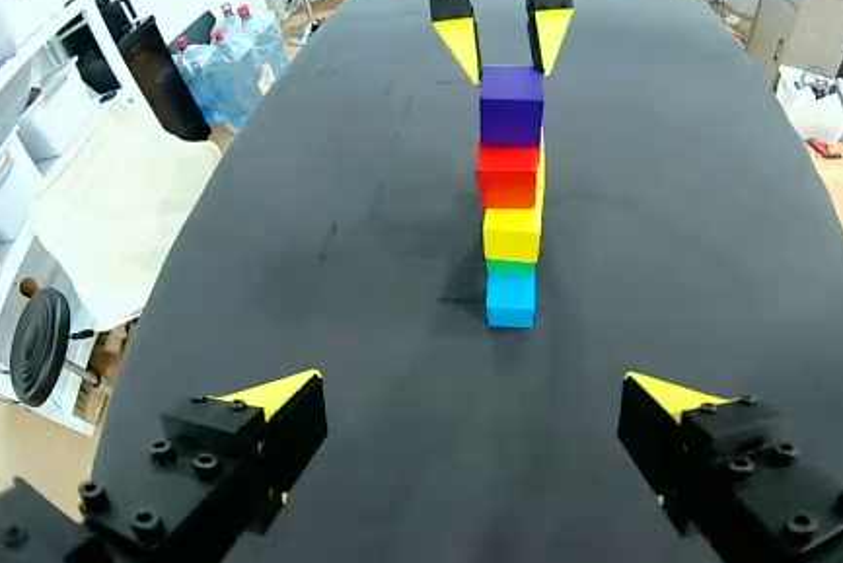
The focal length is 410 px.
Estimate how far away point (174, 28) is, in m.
1.673
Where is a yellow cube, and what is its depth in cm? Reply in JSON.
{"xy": [511, 228], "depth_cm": 21.3}
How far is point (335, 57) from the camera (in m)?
0.525
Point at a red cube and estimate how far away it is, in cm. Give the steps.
Location: (505, 170)
Edge pixels: (507, 208), (509, 147)
Apparent size = √((509 - 507)² + (208 - 147)²) = 61 px
True size ≈ 3.1 cm
Distance from the camera = focal length × true size / apparent size = 410 × 3.1 / 61 = 20.8 cm
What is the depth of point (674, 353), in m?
0.248
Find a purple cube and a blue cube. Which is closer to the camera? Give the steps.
Purple cube: at (511, 88), depth ≈ 18.8 cm
Blue cube: at (511, 293), depth ≈ 25.4 cm
Depths: 18.8 < 25.4
Closer: purple cube
